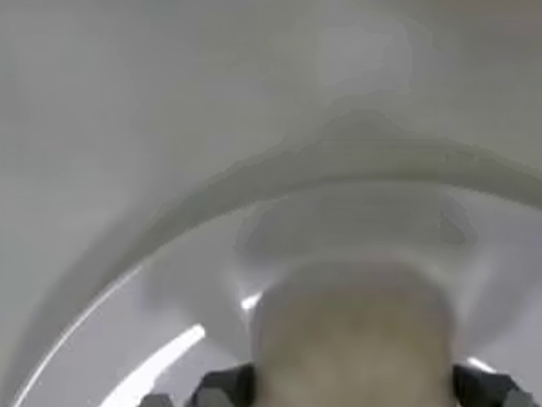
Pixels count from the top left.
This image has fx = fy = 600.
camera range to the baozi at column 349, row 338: 22.7 cm
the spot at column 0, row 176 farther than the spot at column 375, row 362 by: 3.5 cm
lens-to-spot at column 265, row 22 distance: 25.2 cm
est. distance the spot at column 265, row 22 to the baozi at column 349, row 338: 13.3 cm
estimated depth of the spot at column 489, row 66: 24.0 cm
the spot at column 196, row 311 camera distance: 22.8 cm
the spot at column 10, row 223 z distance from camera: 25.5 cm
